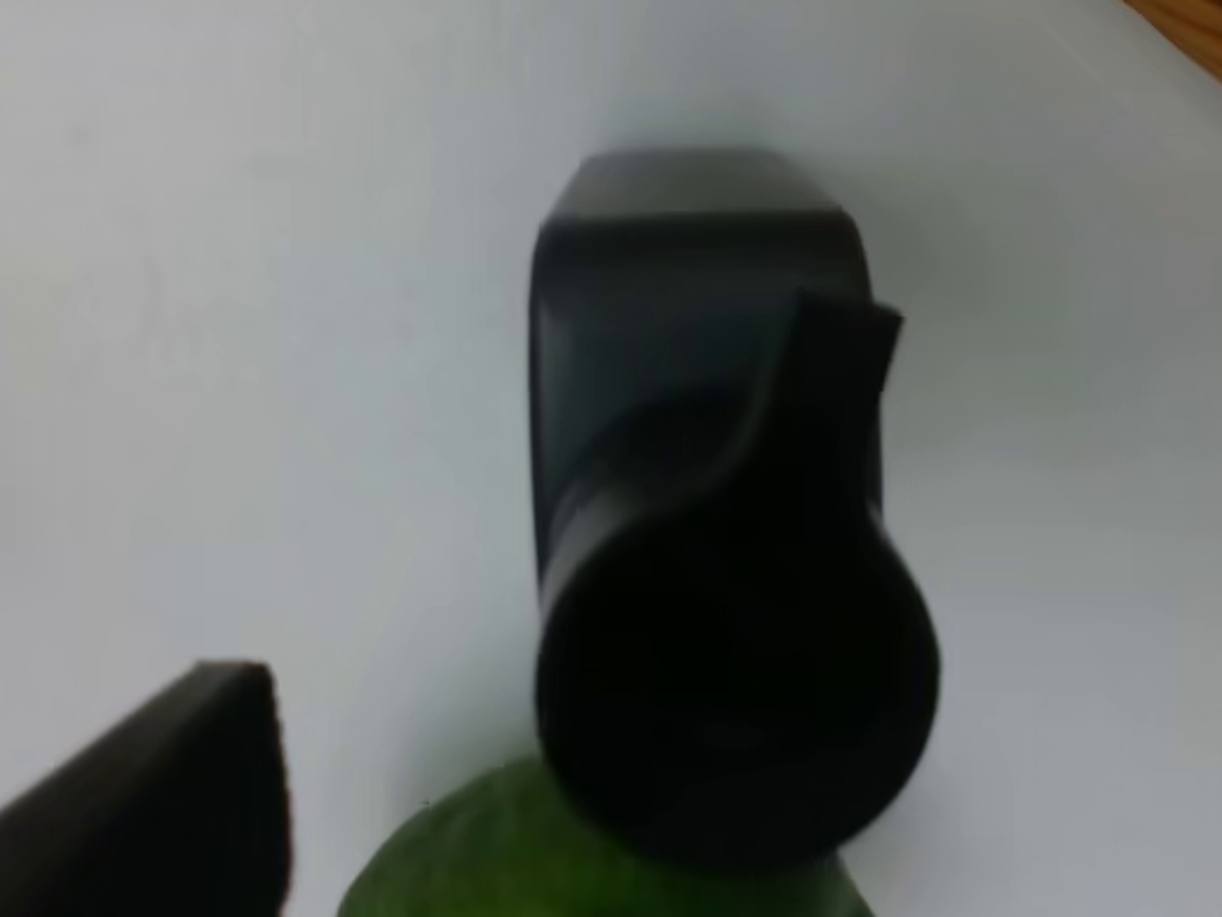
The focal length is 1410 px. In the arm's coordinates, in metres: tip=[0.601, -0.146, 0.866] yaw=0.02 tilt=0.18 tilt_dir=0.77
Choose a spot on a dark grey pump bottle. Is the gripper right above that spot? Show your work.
Dark grey pump bottle: pixel (737, 664)
Going straight down, the gripper lands at: (773, 694)
Gap right in the image: about -0.003 m
Gap up in the image: about 0.003 m
Image right, in the arm's axes = (cos(yaw), sin(yaw)) = (cos(0.02), sin(0.02)) = (1.000, 0.020)
Image up, in the arm's axes = (-sin(yaw), cos(yaw)) = (-0.020, 1.000)
Move = gap right * image right + gap up * image up = -0.003 * (1.000, 0.020) + 0.003 * (-0.020, 1.000) = (-0.003, 0.003) m
Target = tip + move = (0.601, -0.146) + (-0.003, 0.003) = (0.598, -0.143) m
Length of the move = sqrt((-0.003)^2 + 0.003^2) = 0.004 m
Lined up (within 0.02 m)? 0.004 < 0.02, so yes
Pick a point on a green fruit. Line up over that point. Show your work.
Green fruit: pixel (503, 847)
Going straight down, the gripper lands at: (773, 694)
Gap right in the image: about -0.027 m
Gap up in the image: about -0.071 m
Image right, in the arm's axes = (cos(yaw), sin(yaw)) = (cos(0.02), sin(0.02)) = (1.000, 0.020)
Image up, in the arm's axes = (-sin(yaw), cos(yaw)) = (-0.020, 1.000)
Move = gap right * image right + gap up * image up = -0.027 * (1.000, 0.020) + (-0.071) * (-0.020, 1.000) = (-0.026, -0.072) m
Target = tip + move = (0.601, -0.146) + (-0.026, -0.072) = (0.575, -0.218) m
Length of the move = sqrt((-0.026)^2 + (-0.072)^2) = 0.077 m
Lined up before moving (within 0.02 m)? 0.077 >= 0.02, so no
